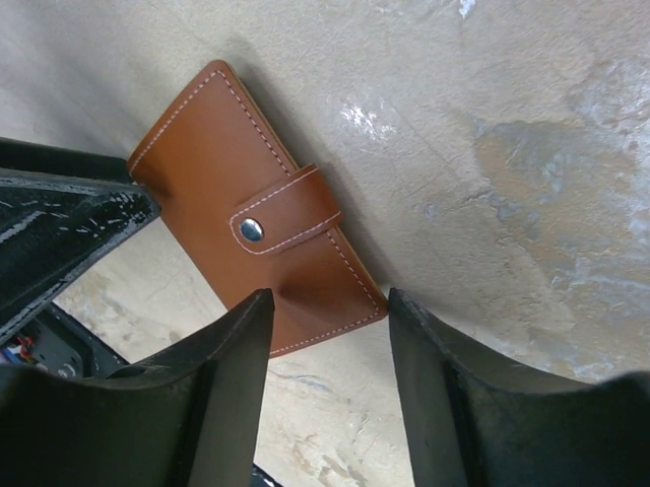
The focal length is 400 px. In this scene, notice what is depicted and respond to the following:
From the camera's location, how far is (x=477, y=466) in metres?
0.07

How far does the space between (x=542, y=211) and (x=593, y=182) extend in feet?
0.05

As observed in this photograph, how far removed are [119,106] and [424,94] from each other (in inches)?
5.37

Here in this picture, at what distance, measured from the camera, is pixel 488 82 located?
10.7cm

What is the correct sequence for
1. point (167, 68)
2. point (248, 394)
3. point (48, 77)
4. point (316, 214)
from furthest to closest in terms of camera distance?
point (48, 77)
point (167, 68)
point (316, 214)
point (248, 394)

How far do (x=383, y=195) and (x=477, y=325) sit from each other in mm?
58

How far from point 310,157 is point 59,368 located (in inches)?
12.68

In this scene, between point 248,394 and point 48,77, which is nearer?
point 248,394

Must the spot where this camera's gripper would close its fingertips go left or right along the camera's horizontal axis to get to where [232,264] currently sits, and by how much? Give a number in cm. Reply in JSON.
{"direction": "left", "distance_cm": 3.9}

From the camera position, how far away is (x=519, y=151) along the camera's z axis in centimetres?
11.1

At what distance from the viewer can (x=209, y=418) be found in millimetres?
74

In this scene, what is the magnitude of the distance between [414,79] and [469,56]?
16 millimetres

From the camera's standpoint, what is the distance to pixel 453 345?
3.55 inches

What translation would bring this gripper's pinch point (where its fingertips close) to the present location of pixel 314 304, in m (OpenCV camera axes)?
(-0.006, 0.003, 0.002)

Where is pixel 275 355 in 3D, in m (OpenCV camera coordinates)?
(-0.025, 0.046, 0.175)

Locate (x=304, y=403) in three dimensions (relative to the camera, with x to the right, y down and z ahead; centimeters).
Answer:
(-1.6, 8.4, 21.7)

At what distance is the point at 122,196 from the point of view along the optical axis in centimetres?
14.4

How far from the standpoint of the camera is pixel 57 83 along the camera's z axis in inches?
7.39

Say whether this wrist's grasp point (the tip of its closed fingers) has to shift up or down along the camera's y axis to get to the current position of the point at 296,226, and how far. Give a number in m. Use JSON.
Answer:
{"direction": "up", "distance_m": 0.026}

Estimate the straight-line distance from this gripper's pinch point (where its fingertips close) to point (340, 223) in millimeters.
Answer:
28

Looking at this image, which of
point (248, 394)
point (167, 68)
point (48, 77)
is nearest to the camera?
point (248, 394)

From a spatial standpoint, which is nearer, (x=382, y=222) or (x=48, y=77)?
(x=382, y=222)

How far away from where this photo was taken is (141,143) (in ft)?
0.50

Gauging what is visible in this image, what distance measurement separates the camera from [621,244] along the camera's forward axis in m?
0.11

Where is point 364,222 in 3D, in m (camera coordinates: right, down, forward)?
(0.011, -0.010, 0.145)

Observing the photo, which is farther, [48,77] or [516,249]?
[48,77]

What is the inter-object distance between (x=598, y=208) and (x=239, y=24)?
0.12m
